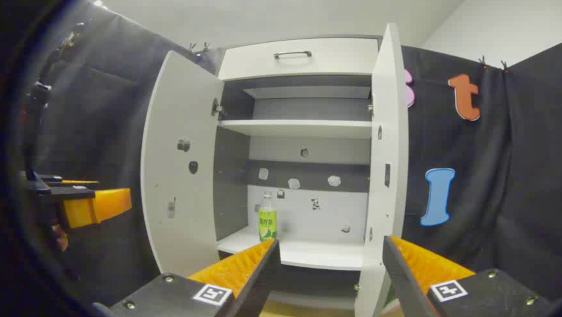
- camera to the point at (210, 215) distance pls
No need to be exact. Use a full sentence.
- Judging by eye, the point at (210, 215) is 61 cm from the camera.
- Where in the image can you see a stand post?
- The camera can't see the stand post from here.
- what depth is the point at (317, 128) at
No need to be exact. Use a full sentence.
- From the viewpoint of this photo, the point at (317, 128) is 59 cm away.
